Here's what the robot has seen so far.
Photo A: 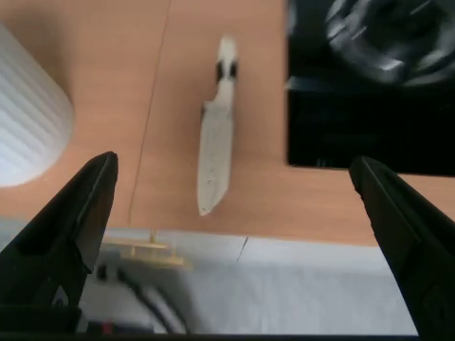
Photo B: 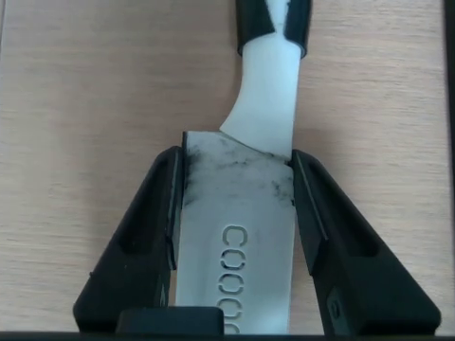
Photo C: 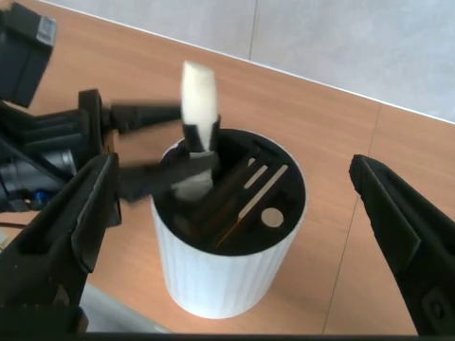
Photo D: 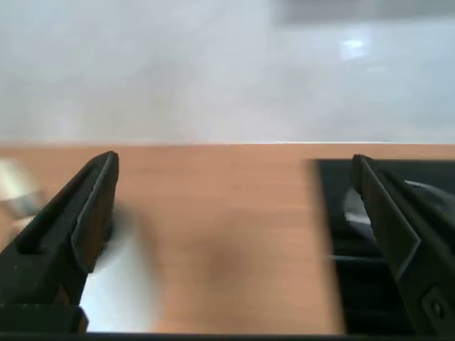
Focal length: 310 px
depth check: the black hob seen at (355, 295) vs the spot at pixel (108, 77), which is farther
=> spot at pixel (108, 77)
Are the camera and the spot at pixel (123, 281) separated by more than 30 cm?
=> Yes
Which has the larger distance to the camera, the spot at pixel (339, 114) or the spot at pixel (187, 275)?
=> spot at pixel (339, 114)
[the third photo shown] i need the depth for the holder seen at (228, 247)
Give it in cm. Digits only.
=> 26.5
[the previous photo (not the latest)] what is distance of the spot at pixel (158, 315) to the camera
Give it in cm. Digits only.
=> 40.8
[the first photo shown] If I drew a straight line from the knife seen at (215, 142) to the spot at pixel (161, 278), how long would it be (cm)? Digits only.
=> 85.6
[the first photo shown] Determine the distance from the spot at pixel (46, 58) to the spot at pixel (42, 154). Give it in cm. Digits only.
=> 19.8
